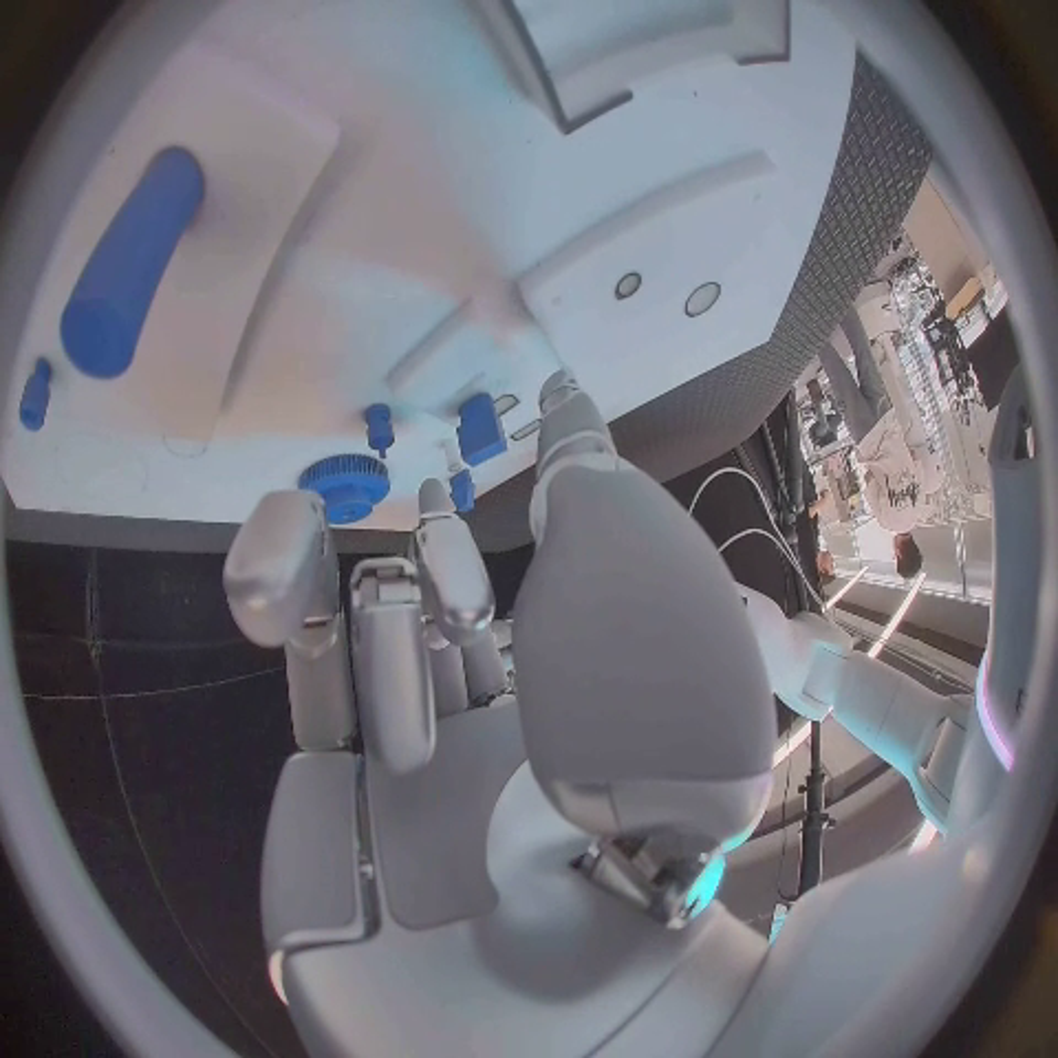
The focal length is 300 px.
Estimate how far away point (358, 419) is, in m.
0.14
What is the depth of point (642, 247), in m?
0.09
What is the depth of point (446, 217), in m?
0.07
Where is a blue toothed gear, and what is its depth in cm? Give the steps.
Position in the image: (351, 486)
Opposite edges: (327, 459), (372, 511)
Span in pixels = √((372 - 327)² + (511 - 459)²) = 69 px
Physical span ≈ 4.1 cm
Depth = focal length × physical span / span in pixels = 300 × 4.1 / 69 = 17.8 cm
